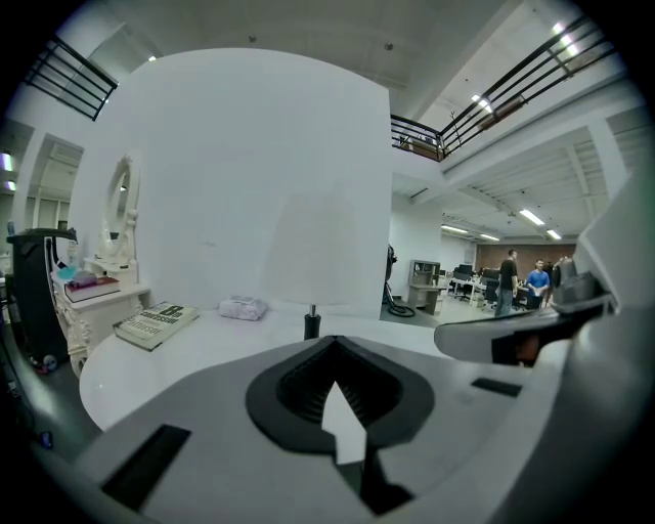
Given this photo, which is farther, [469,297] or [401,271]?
[469,297]

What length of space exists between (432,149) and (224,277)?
3.876m

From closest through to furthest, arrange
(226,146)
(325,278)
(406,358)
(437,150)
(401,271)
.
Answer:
1. (406,358)
2. (325,278)
3. (226,146)
4. (437,150)
5. (401,271)

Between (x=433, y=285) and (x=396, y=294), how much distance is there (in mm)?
1008

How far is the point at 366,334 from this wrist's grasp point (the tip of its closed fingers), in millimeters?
467

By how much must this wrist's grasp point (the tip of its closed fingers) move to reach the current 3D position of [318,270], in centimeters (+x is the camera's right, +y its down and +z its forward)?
(-2.3, -4.0, 11.2)

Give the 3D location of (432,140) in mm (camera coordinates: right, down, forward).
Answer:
(2156, -2529, 2392)

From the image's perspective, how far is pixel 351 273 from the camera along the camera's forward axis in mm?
245

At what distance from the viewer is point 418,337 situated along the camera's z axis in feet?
1.602

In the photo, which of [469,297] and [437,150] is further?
[469,297]

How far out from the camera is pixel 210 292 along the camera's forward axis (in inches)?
23.61

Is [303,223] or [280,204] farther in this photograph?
[280,204]

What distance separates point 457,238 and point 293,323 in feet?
19.283

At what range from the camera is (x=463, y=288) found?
4.397 meters

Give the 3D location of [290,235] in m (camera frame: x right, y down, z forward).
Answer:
(-0.060, -0.039, 0.234)

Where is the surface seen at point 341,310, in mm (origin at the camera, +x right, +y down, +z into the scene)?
(52, 215, 653)

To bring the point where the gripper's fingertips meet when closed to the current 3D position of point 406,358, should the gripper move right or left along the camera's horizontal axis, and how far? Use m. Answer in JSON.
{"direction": "right", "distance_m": 0.031}

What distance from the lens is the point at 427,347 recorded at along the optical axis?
416mm

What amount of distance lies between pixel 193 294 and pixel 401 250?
150.75 inches

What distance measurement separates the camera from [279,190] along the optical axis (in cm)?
59.5

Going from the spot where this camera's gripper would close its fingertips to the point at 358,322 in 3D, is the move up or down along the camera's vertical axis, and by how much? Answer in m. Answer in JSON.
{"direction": "down", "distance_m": 0.198}

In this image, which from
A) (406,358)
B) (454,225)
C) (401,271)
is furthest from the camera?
(454,225)

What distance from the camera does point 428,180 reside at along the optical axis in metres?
2.203

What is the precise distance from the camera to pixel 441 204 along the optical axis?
3.499 meters

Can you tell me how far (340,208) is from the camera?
24.2 cm

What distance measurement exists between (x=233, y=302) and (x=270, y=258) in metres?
0.409

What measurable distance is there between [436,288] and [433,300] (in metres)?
0.315
